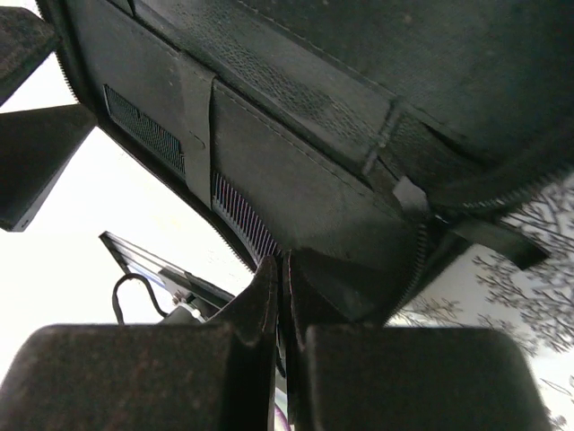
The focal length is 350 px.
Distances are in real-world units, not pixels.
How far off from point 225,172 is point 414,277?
0.305 ft

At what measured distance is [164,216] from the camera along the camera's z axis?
28.6 cm

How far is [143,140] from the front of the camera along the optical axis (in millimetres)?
197

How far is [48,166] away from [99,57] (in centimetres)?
6.4

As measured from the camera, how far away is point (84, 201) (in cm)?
51.6

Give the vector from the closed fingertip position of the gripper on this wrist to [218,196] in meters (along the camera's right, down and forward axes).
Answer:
(-0.032, -0.031, 0.024)

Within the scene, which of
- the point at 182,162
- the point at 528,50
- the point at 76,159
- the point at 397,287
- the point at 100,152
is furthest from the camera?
the point at 76,159

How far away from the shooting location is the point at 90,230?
1.821ft

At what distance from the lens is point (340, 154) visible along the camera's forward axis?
107 millimetres

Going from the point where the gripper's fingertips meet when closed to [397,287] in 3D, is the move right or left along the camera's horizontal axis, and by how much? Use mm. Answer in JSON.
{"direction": "right", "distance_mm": 39}

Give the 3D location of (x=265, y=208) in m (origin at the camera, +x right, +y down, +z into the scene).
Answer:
(-0.009, -0.005, 0.153)

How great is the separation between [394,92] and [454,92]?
0.014 meters

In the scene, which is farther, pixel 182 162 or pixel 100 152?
pixel 100 152

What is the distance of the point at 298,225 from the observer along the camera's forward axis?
0.144 m

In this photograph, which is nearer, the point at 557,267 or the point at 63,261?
the point at 557,267

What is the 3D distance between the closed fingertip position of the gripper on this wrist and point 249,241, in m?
0.028

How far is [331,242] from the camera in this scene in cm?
13.5

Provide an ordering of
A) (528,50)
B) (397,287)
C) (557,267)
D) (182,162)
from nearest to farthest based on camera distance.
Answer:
(528,50)
(557,267)
(397,287)
(182,162)

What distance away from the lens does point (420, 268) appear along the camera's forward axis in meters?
0.106

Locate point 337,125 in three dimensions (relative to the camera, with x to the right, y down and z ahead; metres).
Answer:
(0.014, -0.027, 0.101)

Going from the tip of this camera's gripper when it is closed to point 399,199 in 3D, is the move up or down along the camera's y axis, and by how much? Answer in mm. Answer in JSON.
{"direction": "up", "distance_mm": 25}

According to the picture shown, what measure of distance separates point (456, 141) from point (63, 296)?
2.015 ft

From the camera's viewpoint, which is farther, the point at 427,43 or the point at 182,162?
the point at 182,162

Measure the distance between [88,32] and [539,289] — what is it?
21.5 cm

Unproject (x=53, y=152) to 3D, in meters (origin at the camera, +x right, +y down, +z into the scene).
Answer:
(-0.127, -0.036, 0.189)

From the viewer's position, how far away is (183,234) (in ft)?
0.913
